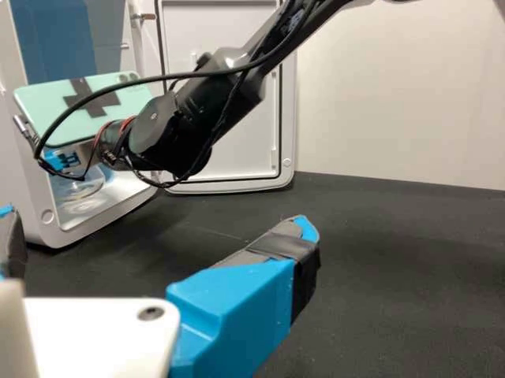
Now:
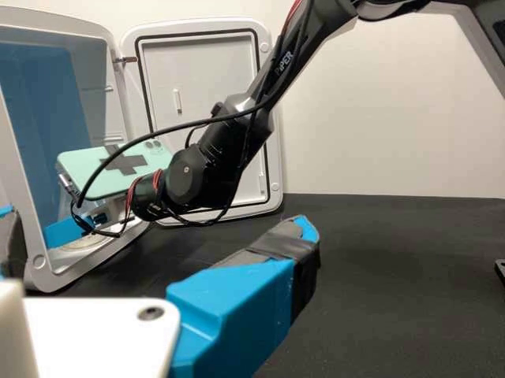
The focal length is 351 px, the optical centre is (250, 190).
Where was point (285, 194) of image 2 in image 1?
[296, 172]
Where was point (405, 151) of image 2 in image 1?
[423, 136]
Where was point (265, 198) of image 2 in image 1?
[276, 174]
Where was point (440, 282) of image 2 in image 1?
[450, 270]
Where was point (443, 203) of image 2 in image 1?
[457, 193]
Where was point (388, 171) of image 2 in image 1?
[404, 156]
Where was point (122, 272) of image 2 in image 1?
[129, 235]
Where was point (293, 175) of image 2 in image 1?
[306, 153]
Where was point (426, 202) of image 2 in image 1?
[439, 191]
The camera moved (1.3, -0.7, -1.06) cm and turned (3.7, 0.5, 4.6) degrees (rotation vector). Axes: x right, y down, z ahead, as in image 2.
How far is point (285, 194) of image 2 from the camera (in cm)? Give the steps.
In image 1: (296, 172)
Lens distortion: small
Without the rotation = (296, 172) rotated by (-3.7, -0.5, -4.6) degrees = (292, 191)
Disparity in x = 292 - 285 = 7 px, too small to triangulate
Estimated depth: about 82.1 cm
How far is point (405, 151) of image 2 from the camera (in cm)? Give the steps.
In image 1: (423, 136)
Lens distortion: small
Without the rotation = (423, 136) rotated by (-3.7, -0.5, -4.6) degrees = (414, 146)
Disparity in x = 414 - 405 = 9 px, too small to triangulate
Estimated depth: about 72.6 cm
